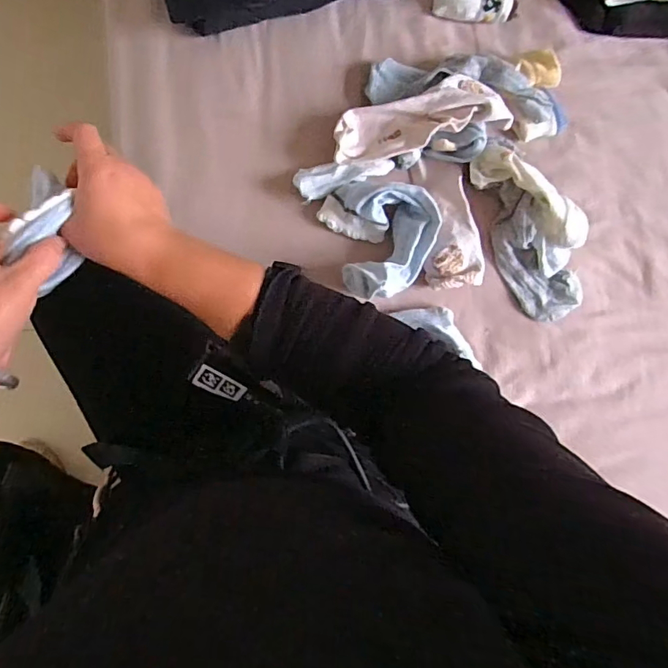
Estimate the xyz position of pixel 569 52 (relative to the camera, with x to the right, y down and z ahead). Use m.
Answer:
(0.265, -0.324, 0.556)

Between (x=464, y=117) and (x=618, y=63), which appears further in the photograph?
(x=618, y=63)

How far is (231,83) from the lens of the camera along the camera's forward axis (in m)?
0.53

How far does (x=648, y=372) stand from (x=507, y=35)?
0.41 metres

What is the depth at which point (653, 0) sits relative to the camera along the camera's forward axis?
21.10 inches

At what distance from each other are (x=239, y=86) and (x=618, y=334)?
50.7 centimetres

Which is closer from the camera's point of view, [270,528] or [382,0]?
[270,528]

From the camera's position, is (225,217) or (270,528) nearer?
(270,528)

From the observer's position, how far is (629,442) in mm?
588

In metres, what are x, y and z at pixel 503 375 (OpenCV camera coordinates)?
(0.181, 0.040, 0.572)

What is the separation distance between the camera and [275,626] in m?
0.39

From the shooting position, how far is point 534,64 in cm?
51.9

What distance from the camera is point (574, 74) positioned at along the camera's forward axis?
0.55 metres

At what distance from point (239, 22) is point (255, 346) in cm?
39.0

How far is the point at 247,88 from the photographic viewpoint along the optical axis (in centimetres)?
52.5

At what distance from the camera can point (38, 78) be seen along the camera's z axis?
1251mm

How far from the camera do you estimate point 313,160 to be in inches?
20.86

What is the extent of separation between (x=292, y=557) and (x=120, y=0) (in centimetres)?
63.0

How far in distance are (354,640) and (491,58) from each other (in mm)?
548

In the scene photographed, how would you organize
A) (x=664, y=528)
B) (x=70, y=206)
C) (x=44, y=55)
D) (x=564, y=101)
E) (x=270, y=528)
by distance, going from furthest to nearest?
(x=44, y=55) > (x=564, y=101) > (x=270, y=528) > (x=70, y=206) > (x=664, y=528)

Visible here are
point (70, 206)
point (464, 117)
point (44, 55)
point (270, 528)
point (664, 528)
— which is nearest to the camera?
point (664, 528)

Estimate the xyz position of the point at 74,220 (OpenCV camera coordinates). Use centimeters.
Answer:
(-18.5, -8.1, 31.8)

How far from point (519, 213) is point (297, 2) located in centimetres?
33.8
